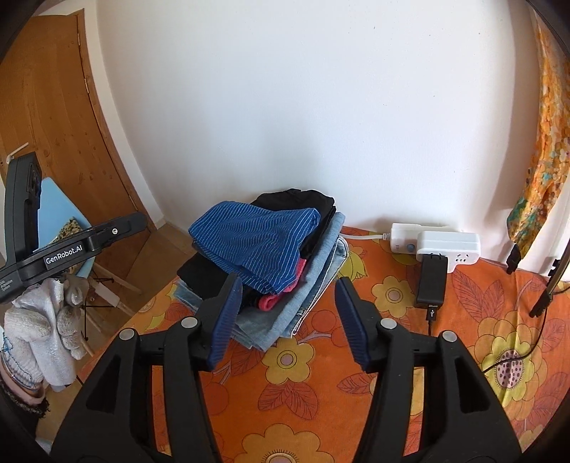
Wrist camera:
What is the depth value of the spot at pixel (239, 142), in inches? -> 18.1 inches
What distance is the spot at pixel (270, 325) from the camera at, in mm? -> 243 millimeters
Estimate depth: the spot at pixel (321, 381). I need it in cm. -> 20.3 centimeters
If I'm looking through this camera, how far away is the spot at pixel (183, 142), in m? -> 0.628 meters
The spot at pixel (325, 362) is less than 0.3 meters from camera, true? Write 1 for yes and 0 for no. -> 1
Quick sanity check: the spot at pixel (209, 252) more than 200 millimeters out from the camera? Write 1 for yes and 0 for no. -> 1
